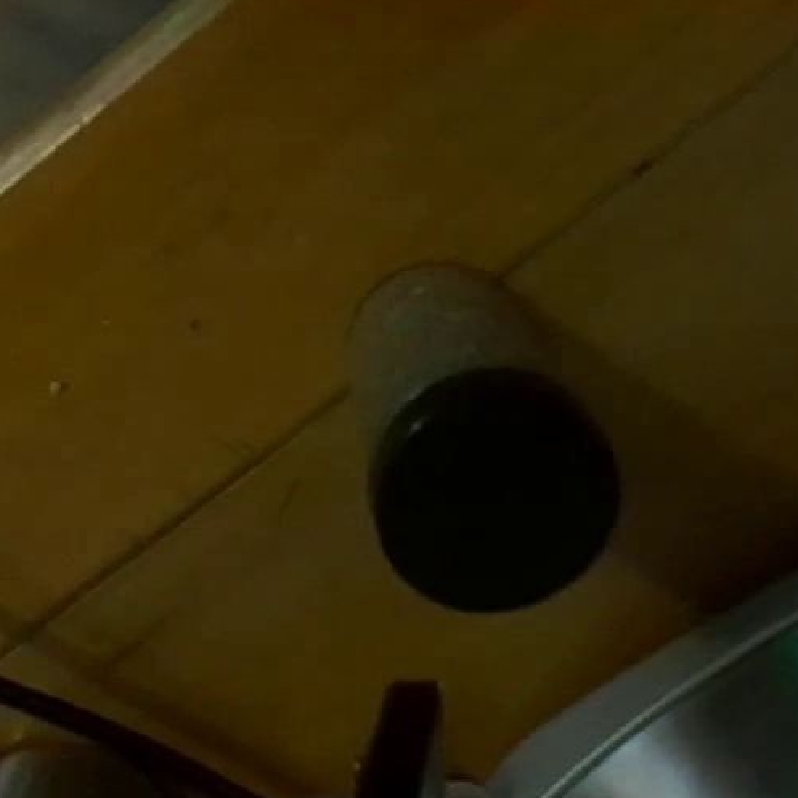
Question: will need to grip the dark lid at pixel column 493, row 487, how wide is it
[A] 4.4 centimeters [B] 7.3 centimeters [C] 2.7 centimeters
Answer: [A]

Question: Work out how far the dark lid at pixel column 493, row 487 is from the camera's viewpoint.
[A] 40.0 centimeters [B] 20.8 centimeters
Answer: [B]

